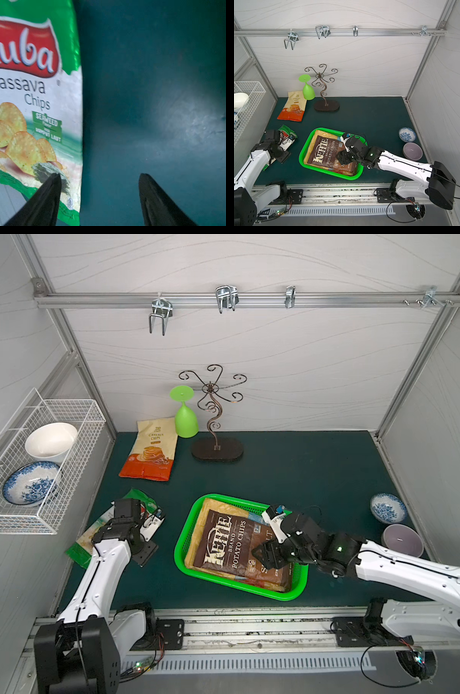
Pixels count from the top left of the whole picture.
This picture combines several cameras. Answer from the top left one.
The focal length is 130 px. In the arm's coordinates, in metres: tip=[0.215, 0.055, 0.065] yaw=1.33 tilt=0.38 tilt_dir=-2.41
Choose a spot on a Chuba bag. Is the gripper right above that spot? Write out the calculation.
Chuba bag: pixel (23, 97)
Where the gripper would land: (115, 142)
Offset right in the picture ≈ -0.113 m
Offset up in the picture ≈ 0.046 m
Picture right, in the arm's axes = (cos(yaw), sin(yaw)) = (cos(1.33), sin(1.33)) = (0.238, 0.971)
Picture up, in the arm's axes = (-sin(yaw), cos(yaw)) = (-0.971, 0.238)
Move = offset right × picture right + offset up × picture up = -0.113 × (0.238, 0.971) + 0.046 × (-0.971, 0.238) = (-0.072, -0.099) m
Goal = tip + move = (0.215, 0.055) + (-0.072, -0.099) = (0.143, -0.044) m
Distance to move = √((-0.072)² + (-0.099)²) = 0.122 m
Lined up (within 0.02 m)? 0.122 ≥ 0.02, so no
